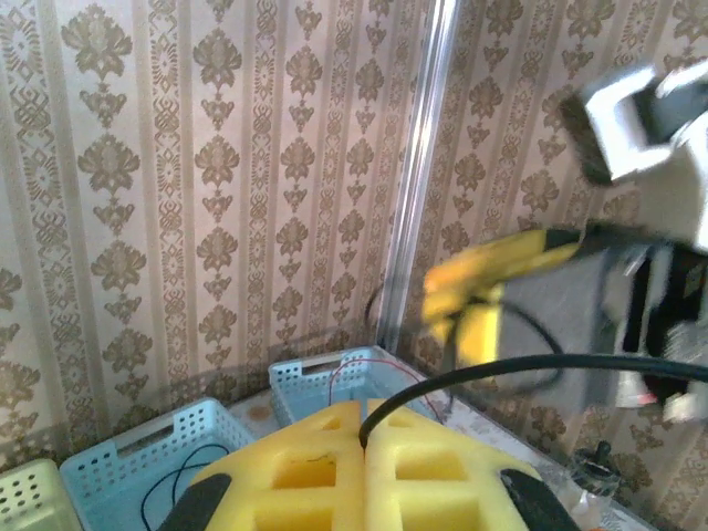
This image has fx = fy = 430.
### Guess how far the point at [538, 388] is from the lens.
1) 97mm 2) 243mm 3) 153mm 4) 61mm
3) 153mm

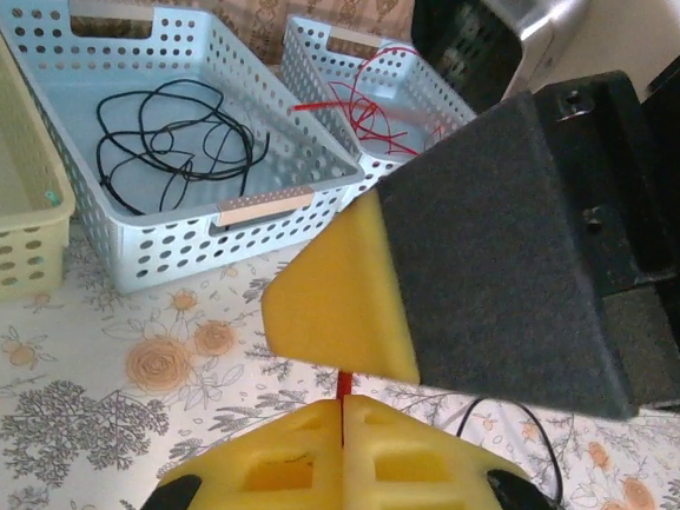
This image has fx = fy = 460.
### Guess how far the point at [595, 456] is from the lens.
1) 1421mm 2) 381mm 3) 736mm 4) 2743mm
2) 381mm

